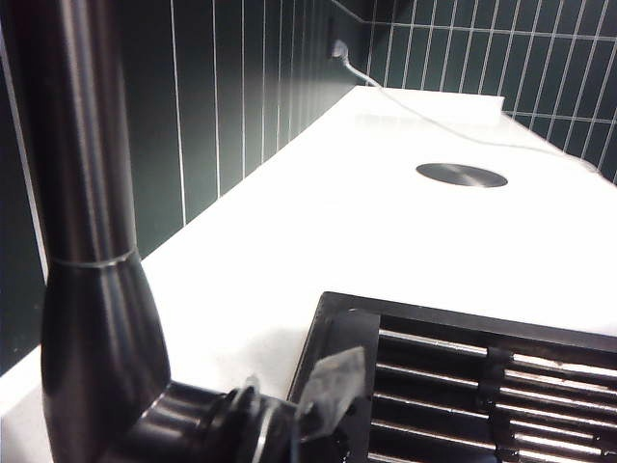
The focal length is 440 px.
Q1. What's the depth of the point at <563, 434> in this frame, in millimeters? Format: JSON
A1. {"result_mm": 337}

Q2. Of the point at <371, 250> and the point at <449, 428>, which sits deeper in the scene? Format: JSON
A2. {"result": "point at <371, 250>"}

Q3. Under 400 mm from the camera, the point at <17, 315>? Format: JSON
A3. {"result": true}

Q4. Estimate depth: the point at <446, 95>. Report lengths in millimeters. Format: JSON
A4. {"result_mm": 1530}

Q5. Does the camera see the point at <563, 379> at a greater distance than the point at <601, 16>? Format: JSON
A5. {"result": false}

